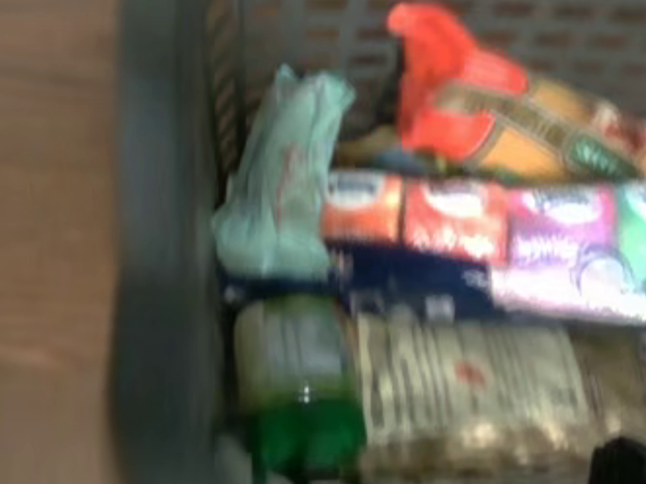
### Compare the depth of pixel x=38, y=326 and pixel x=358, y=211. Which is farther?
pixel x=38, y=326

### Estimate depth: pixel x=555, y=346. In millimetres, please. No need to be exact. Just the number.
358

### dist pixel x=555, y=346 to pixel x=346, y=278 in millimetres? No need to be exact. Just the number.
125

### How far away does pixel x=572, y=20 sit from the point where this was shot in millimetres? No need to be exact. Just the number.
359

### I need the actual distance from pixel x=358, y=211 to pixel x=572, y=20, not the on-screen one. In millimetres, please. No need to be exact. Just the number.
161

